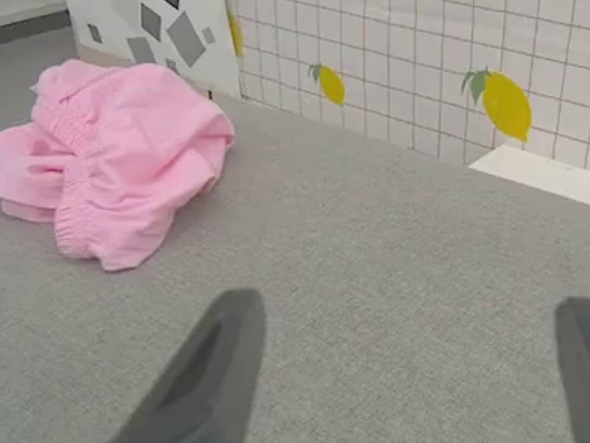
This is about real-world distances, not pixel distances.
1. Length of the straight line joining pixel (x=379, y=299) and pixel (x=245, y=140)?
25.1 centimeters
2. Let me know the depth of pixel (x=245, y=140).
60.2 centimeters
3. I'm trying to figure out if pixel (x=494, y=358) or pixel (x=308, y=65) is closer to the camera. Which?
pixel (x=494, y=358)
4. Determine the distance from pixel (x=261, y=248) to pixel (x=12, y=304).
13.9 centimeters
